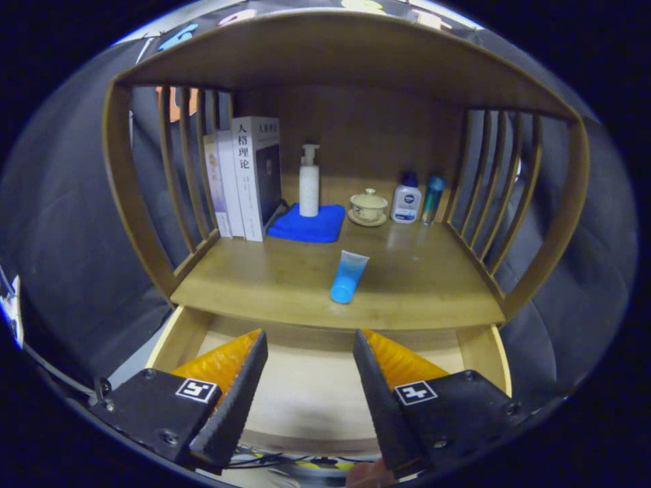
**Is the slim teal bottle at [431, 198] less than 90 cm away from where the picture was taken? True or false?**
True.

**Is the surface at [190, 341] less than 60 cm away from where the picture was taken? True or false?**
True.

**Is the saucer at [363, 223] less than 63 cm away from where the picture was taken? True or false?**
True.

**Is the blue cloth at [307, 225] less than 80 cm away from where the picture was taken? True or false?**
True.

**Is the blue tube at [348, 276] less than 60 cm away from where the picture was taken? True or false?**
True.

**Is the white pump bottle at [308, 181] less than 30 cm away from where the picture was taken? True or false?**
False.

